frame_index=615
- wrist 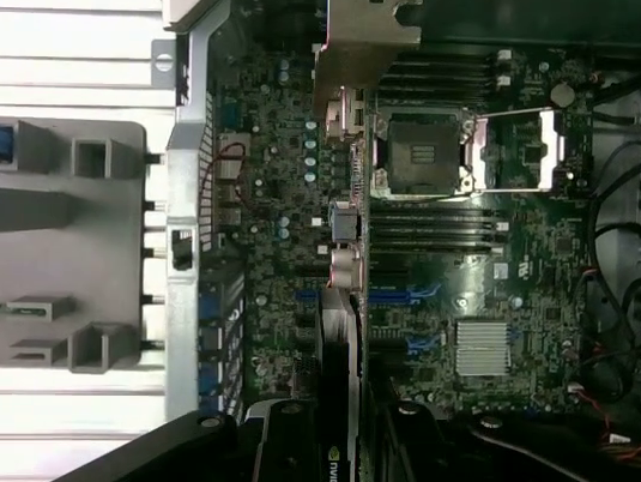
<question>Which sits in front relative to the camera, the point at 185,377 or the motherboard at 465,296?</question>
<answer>The nearer one is the point at 185,377.</answer>
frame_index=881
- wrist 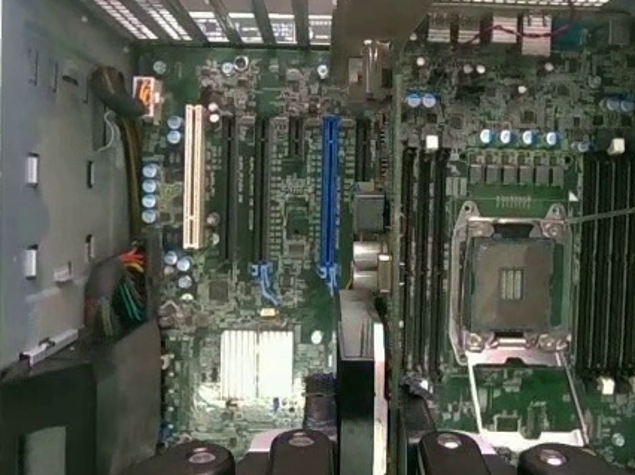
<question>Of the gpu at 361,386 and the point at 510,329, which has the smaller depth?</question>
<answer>The gpu at 361,386 is closest.</answer>
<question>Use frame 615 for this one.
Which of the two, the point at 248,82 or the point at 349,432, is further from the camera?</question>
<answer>That's the point at 248,82.</answer>
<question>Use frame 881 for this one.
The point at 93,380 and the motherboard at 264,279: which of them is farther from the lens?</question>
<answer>That's the motherboard at 264,279.</answer>
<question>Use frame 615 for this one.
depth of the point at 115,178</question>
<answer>The depth is 36.3 cm.</answer>
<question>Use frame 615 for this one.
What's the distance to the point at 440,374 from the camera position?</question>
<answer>39.5 cm.</answer>
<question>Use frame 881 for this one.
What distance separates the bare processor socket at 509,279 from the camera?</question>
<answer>36.5 cm, roughly.</answer>
